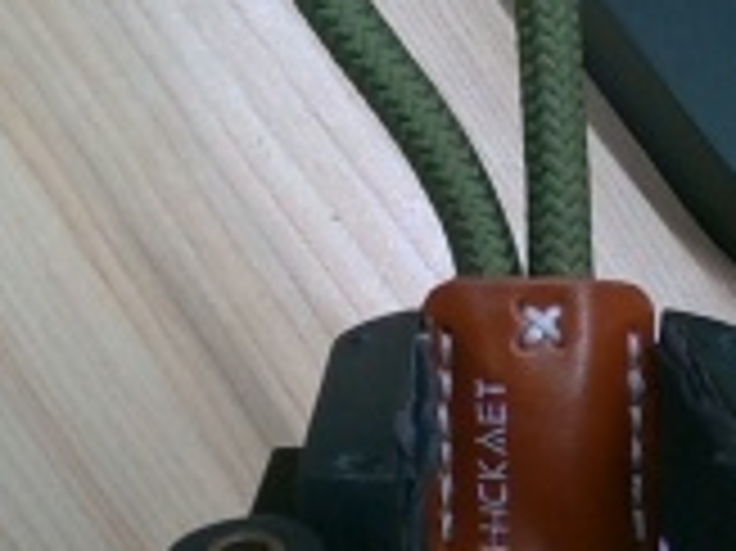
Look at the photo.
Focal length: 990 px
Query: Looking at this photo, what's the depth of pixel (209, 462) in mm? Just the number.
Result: 224
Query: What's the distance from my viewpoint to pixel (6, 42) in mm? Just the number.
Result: 252
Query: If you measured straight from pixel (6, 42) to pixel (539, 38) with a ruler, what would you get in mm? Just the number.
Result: 182
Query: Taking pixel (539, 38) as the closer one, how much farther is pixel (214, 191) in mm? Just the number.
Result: 134
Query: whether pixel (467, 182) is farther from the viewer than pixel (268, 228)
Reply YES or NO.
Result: NO
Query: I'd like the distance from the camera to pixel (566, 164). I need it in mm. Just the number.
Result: 105
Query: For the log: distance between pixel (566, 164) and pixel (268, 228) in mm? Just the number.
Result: 141
